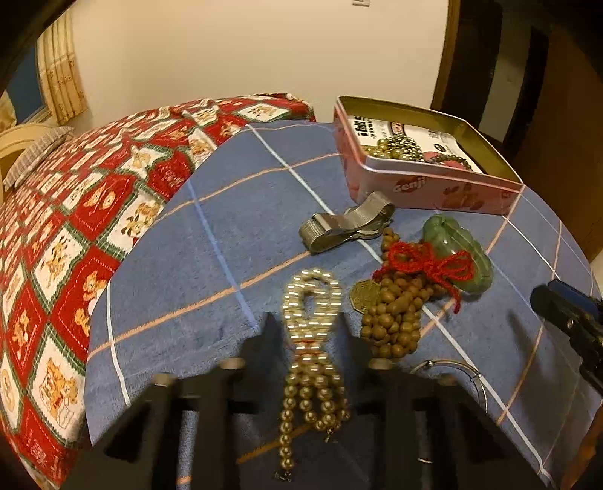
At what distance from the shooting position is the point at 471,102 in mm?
1696

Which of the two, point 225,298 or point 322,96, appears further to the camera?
point 322,96

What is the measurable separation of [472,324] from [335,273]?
10.2 cm

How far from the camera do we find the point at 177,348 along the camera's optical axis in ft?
0.35

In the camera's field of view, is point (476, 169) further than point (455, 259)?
Yes

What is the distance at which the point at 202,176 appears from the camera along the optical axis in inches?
7.61

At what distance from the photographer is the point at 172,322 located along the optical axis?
11.6cm

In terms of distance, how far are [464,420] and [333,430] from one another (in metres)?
0.07

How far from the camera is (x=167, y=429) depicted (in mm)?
45

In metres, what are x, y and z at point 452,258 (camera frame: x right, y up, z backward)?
(0.084, 0.001, -0.112)

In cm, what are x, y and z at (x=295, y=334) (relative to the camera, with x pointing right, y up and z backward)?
(-0.4, -3.9, -11.7)

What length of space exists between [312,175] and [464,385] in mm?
206

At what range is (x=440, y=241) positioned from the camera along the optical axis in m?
0.13

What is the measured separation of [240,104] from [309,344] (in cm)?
44.1

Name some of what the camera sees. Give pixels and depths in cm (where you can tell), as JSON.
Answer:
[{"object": "open pink tin", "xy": [433, 181], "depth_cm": 16.0}, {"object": "metal mesh band", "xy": [347, 226]}, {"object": "pearl necklace", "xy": [313, 331]}, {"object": "red patterned cover", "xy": [75, 207]}, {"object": "thin silver hoop", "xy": [452, 368]}, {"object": "blue checked tablecloth", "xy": [226, 264], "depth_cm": 14.4}]

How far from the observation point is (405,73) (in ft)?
2.70

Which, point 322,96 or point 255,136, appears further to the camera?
point 322,96

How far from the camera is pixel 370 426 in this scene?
0.09 m
